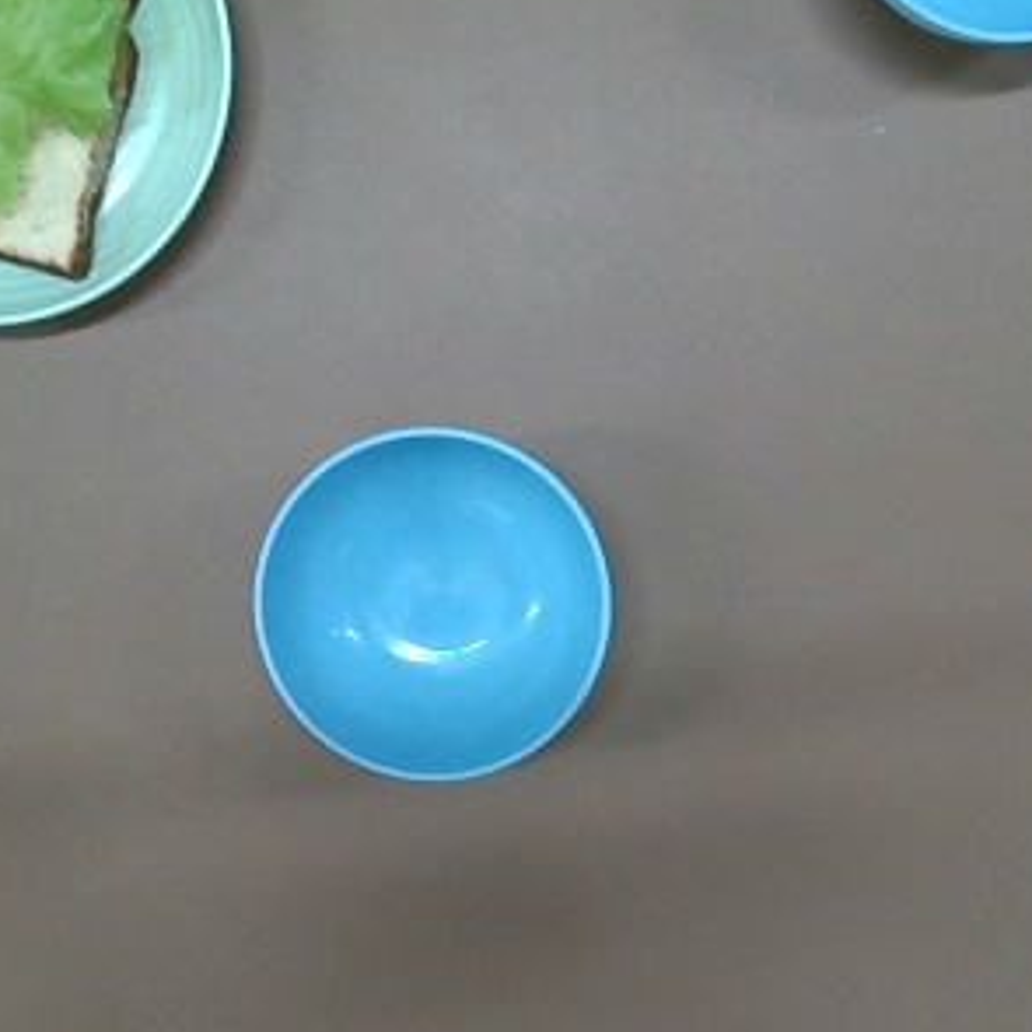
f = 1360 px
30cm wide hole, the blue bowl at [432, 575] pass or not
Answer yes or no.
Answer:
yes
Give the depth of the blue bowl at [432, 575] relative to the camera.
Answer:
roughly 21.9in
